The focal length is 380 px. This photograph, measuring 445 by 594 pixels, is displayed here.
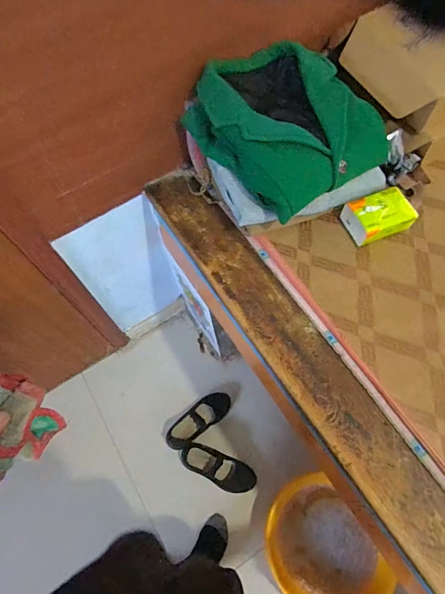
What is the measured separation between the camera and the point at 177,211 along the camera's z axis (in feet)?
2.744

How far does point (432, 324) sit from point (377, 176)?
336 millimetres

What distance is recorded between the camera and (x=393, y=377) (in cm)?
66.5

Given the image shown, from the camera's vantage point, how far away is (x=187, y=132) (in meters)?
0.809

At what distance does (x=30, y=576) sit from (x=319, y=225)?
1.195m

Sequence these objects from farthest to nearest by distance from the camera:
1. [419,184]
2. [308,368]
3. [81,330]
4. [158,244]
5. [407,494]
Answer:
[81,330]
[158,244]
[419,184]
[308,368]
[407,494]

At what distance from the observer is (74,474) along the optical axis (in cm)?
117.7

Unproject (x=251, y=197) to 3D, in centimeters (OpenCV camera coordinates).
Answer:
(5.7, -19.4, 73.3)

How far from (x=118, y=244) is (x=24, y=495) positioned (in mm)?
802

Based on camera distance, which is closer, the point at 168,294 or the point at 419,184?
the point at 419,184

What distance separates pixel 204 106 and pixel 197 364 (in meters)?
0.886

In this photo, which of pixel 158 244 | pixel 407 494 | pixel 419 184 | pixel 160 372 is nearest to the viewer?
pixel 407 494

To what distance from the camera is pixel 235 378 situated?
131.5 centimetres

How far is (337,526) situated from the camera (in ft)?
3.414

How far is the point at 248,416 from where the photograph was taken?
127.4 centimetres

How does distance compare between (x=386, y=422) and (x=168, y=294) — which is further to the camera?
(x=168, y=294)

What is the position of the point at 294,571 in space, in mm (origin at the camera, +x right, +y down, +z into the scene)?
(195, 739, 1013)

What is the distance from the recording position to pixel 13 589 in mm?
1002

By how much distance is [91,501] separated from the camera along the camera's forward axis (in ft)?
3.779

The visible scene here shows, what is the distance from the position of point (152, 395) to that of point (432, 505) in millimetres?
950

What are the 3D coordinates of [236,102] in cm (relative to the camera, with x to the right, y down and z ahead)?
(2.6, -36.1, 69.6)

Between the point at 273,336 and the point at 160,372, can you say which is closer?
the point at 273,336

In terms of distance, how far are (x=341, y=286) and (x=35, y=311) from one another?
787mm
